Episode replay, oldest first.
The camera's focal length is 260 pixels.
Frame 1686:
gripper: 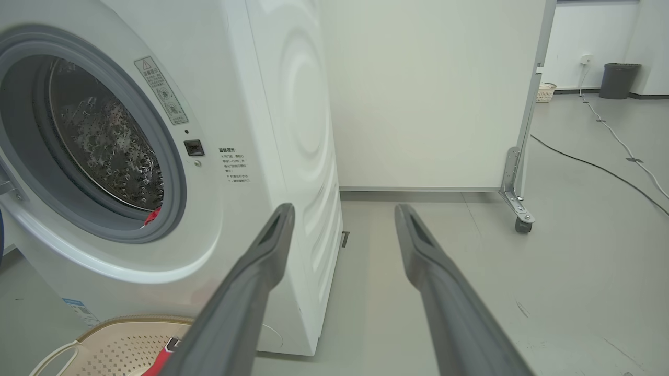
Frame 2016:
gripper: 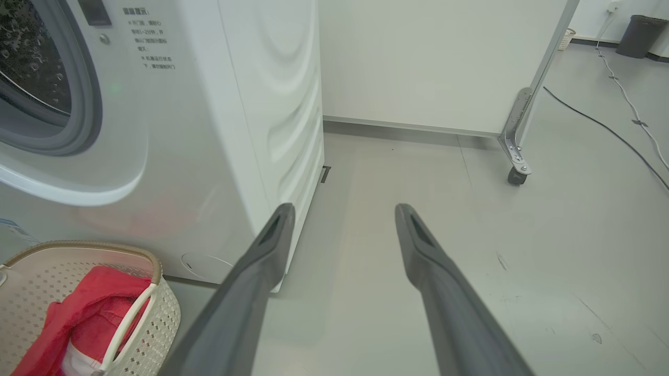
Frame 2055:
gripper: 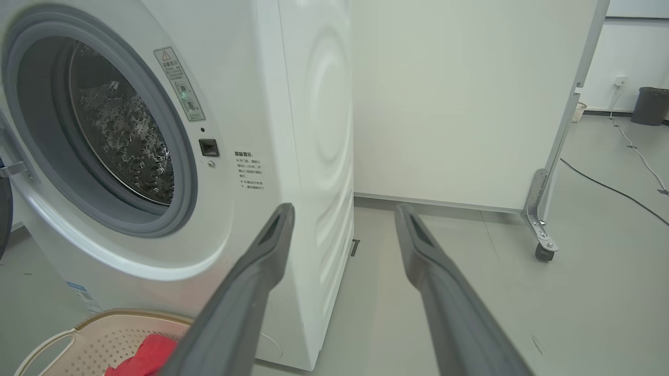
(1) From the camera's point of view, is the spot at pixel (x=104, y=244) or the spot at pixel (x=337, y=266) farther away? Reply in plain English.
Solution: Given the spot at pixel (x=337, y=266) and the spot at pixel (x=104, y=244), the farther one from the lens is the spot at pixel (x=337, y=266).
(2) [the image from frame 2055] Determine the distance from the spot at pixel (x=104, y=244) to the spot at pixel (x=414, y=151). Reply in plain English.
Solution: The straight-line distance between the spot at pixel (x=104, y=244) and the spot at pixel (x=414, y=151) is 0.859 m.
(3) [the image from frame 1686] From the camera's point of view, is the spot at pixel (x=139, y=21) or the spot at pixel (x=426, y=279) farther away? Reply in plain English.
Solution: Of the spot at pixel (x=426, y=279) and the spot at pixel (x=139, y=21), the one with the larger depth is the spot at pixel (x=139, y=21).
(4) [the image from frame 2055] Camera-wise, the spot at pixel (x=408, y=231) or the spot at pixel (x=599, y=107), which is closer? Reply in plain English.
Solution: When the spot at pixel (x=408, y=231) and the spot at pixel (x=599, y=107) are compared by distance to the camera, the closer is the spot at pixel (x=408, y=231).
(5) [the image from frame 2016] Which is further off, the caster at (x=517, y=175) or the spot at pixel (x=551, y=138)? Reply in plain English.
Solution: Looking at the caster at (x=517, y=175) and the spot at pixel (x=551, y=138), the one further back is the spot at pixel (x=551, y=138).
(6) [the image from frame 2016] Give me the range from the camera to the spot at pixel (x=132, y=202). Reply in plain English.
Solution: The camera sees the spot at pixel (x=132, y=202) at a depth of 0.357 m.
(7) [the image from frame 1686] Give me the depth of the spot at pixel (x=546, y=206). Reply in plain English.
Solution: The spot at pixel (x=546, y=206) has a depth from the camera of 0.936 m.
